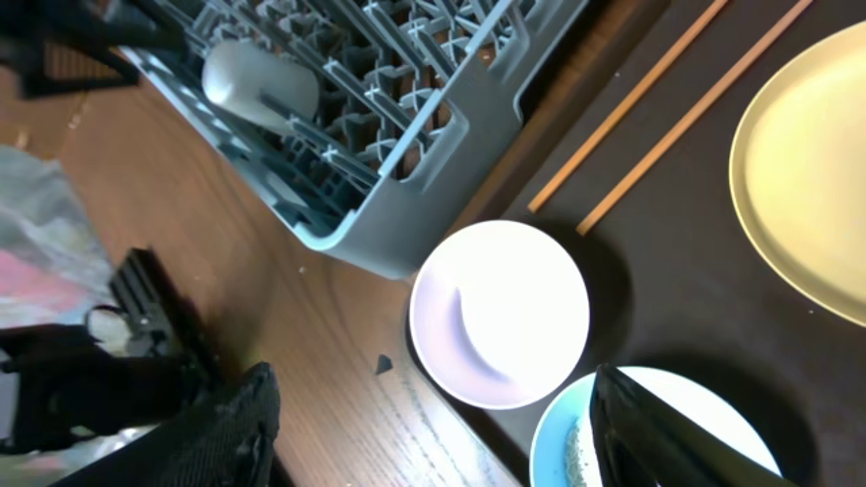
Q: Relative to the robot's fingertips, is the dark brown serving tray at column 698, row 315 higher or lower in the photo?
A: higher
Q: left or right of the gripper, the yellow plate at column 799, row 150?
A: right
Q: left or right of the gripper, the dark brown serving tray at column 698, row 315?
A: right
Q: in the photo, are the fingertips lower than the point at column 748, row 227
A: yes
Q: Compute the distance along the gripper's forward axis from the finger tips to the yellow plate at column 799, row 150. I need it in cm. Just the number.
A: 19.0
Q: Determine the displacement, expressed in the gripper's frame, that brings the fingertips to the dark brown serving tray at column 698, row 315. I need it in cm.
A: 16.6 right; 8.3 down; 15.6 forward
